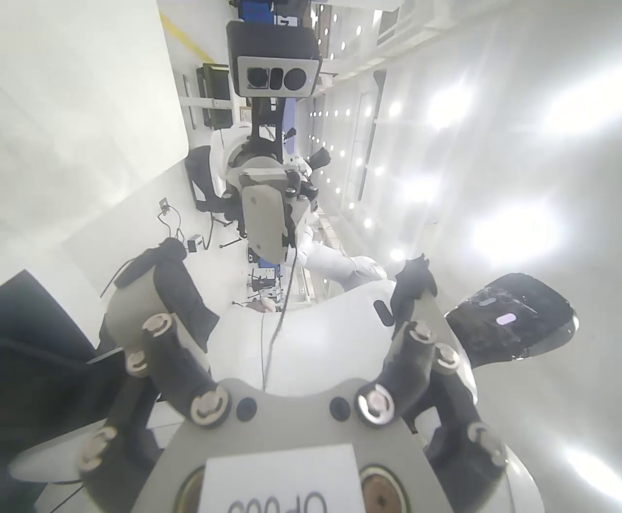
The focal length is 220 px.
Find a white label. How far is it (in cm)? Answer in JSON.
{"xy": [314, 480], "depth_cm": 4.7}
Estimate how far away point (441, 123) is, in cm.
411.7
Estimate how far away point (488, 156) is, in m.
3.545
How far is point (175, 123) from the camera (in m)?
0.559
